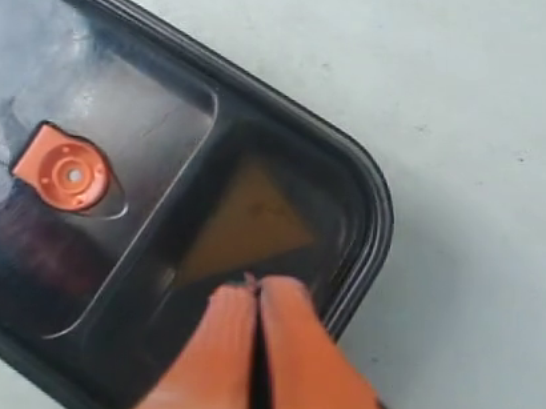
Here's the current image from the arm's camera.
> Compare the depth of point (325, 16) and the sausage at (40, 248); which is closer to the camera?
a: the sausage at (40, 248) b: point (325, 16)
a: the sausage at (40, 248)
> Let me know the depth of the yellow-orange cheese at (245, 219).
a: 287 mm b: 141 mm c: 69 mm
a: 287 mm
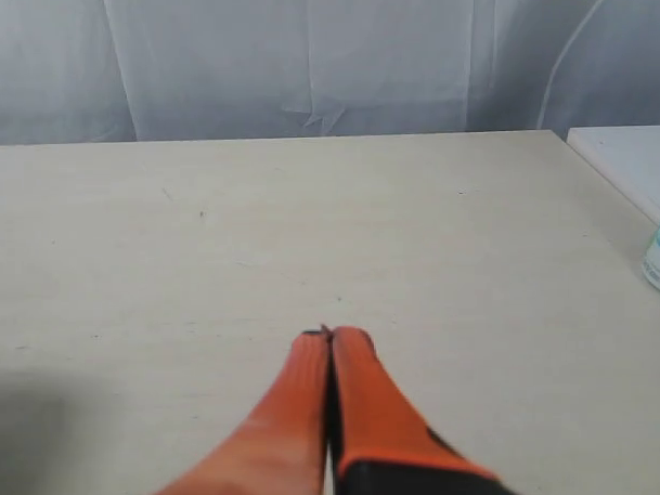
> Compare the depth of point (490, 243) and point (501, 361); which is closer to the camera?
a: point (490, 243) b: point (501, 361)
b: point (501, 361)
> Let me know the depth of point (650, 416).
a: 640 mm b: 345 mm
b: 345 mm
